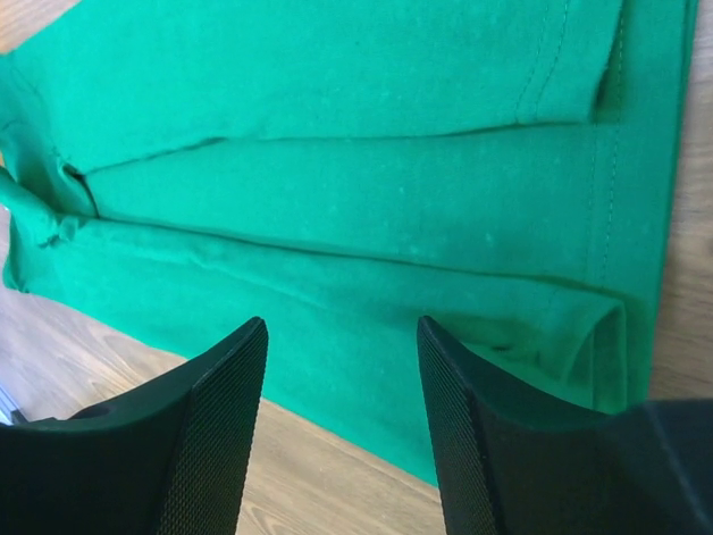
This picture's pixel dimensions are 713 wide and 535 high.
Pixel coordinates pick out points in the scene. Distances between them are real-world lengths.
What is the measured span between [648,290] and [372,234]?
3.95 inches

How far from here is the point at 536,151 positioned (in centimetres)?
14.0

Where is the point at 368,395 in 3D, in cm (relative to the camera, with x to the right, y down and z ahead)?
(0.5, 5.9, 20.7)

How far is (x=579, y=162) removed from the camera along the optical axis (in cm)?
13.3

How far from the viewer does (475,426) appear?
7.7 cm

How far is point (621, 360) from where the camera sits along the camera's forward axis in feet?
0.442

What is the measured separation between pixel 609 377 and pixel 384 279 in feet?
0.289

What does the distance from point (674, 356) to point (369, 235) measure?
11.3 cm

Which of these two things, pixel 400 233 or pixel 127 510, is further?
pixel 400 233

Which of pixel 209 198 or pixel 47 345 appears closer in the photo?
pixel 209 198

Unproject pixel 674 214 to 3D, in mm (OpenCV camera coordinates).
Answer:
(88, -15, 122)

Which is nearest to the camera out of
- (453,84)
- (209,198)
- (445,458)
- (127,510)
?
(127,510)

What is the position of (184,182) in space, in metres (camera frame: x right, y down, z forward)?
(-0.105, -0.052, 0.272)

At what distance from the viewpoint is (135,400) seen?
8.2 centimetres

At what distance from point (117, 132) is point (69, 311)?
244 millimetres

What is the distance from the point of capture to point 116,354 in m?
0.403

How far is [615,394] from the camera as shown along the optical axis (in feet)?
0.455

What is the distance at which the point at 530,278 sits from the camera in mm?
150

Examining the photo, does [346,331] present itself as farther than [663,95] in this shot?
Yes

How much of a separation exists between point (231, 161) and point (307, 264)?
0.246ft

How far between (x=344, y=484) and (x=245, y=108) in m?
0.200

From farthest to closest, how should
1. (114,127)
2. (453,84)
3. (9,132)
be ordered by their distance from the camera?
(9,132)
(114,127)
(453,84)

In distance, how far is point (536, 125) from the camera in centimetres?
13.8
